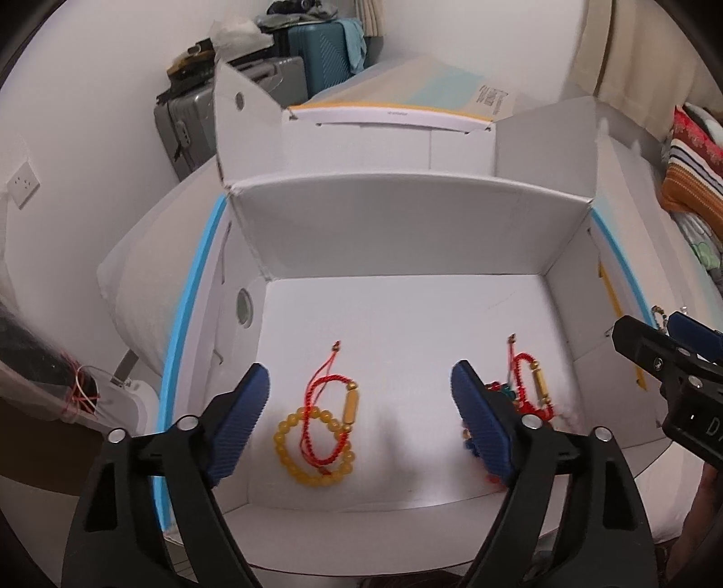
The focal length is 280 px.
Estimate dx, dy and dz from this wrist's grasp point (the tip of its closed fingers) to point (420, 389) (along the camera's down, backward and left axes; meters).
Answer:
(0.041, -0.087, -0.051)

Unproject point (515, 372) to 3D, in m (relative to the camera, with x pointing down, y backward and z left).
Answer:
(0.068, -0.217, -0.142)

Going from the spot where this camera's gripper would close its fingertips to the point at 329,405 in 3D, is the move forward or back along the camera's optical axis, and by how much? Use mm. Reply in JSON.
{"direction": "forward", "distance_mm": 81}

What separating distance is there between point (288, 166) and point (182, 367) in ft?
1.114

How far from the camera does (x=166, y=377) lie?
11.0 centimetres

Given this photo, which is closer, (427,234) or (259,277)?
(427,234)

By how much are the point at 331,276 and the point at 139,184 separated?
0.767m

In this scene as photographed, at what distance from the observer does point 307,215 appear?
207mm

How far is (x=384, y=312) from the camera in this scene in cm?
25.6

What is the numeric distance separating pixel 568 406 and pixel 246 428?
10.85 inches

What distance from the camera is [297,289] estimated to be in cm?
26.9

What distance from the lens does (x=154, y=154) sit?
1.915ft

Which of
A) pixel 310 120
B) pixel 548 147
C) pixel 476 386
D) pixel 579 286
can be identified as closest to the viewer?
pixel 476 386

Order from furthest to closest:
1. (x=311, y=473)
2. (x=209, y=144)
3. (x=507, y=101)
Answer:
1. (x=507, y=101)
2. (x=209, y=144)
3. (x=311, y=473)

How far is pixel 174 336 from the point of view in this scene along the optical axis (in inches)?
4.77

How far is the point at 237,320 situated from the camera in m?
0.202

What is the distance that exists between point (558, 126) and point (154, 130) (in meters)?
0.937

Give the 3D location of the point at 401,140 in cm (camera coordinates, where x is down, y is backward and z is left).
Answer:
(-23.1, -36.1, -6.2)

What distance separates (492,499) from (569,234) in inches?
9.99

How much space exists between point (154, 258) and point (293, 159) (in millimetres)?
242

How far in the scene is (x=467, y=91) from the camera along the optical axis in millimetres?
691

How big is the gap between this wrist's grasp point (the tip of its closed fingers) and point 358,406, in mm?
97

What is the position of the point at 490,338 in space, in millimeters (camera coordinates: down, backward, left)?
(39, -240, -124)

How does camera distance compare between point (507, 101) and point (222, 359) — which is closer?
point (222, 359)

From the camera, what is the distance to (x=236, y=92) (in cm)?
17.9

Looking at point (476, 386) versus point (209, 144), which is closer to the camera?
point (476, 386)

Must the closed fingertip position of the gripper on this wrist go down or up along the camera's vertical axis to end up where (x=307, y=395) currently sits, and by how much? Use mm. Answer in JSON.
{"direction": "down", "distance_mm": 43}
